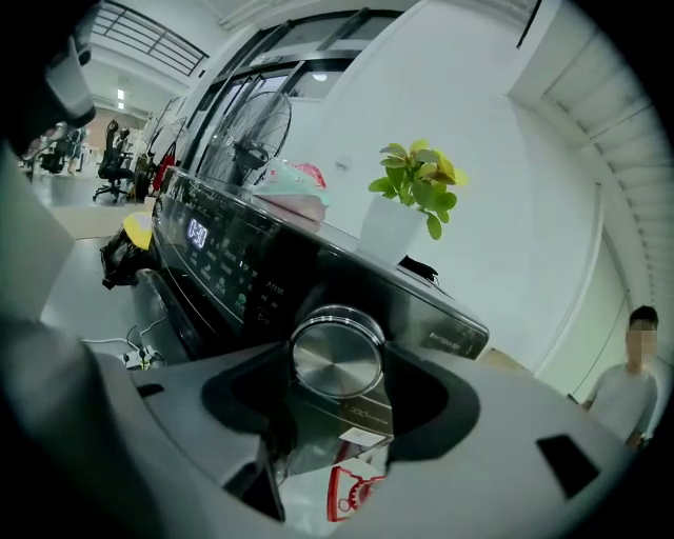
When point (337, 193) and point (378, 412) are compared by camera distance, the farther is point (337, 193).
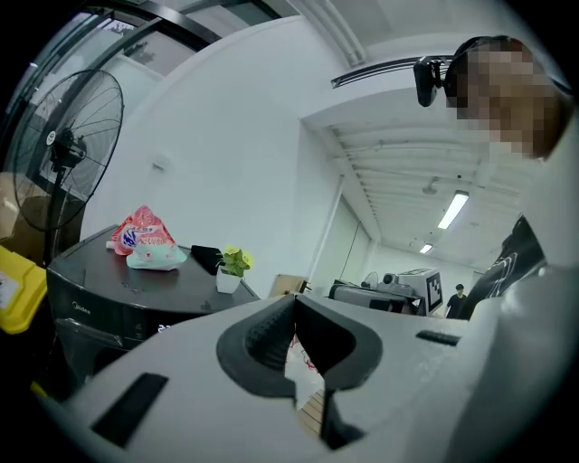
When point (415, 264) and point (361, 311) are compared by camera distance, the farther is point (415, 264).
